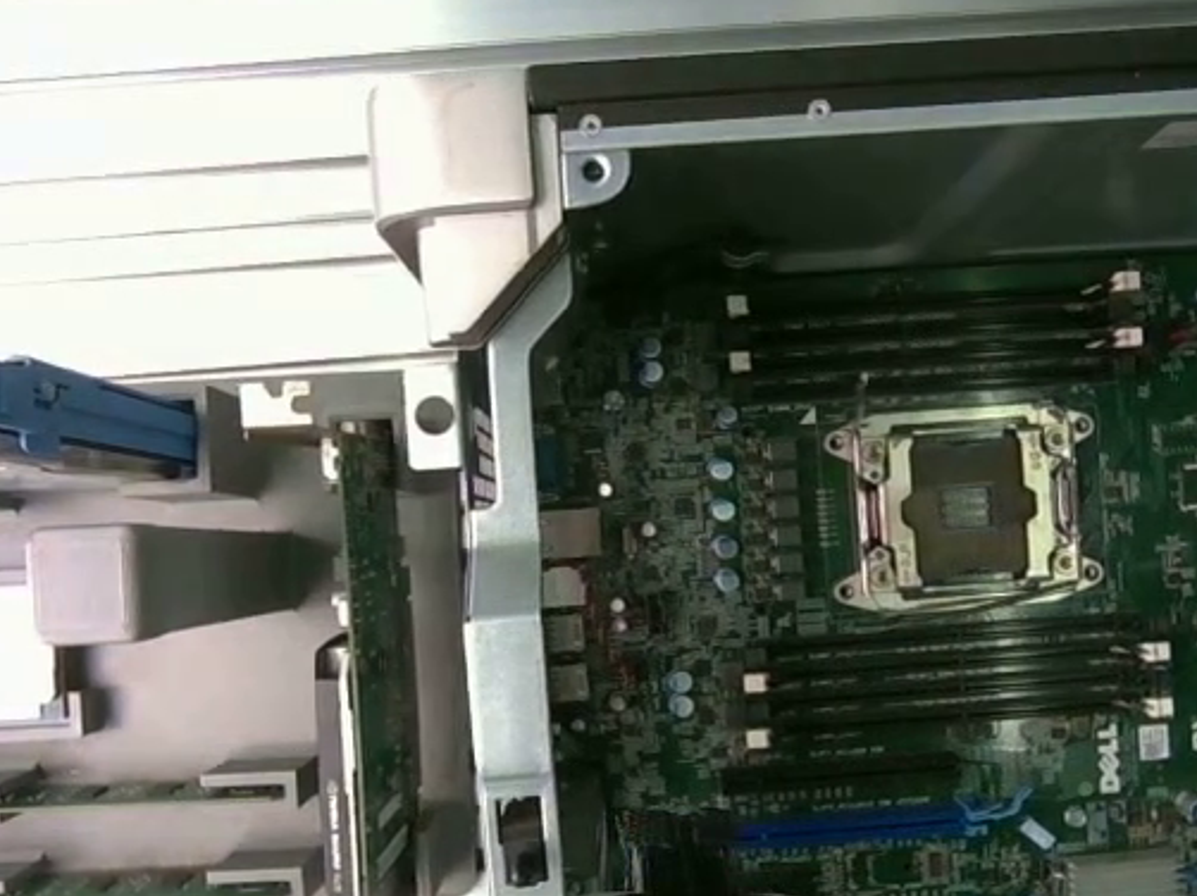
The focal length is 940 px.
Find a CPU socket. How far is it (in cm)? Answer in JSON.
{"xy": [964, 492], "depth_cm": 34.9}
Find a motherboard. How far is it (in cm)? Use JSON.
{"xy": [943, 611], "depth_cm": 35.0}
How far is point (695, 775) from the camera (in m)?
0.353
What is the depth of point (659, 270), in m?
0.330
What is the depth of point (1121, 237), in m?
0.335
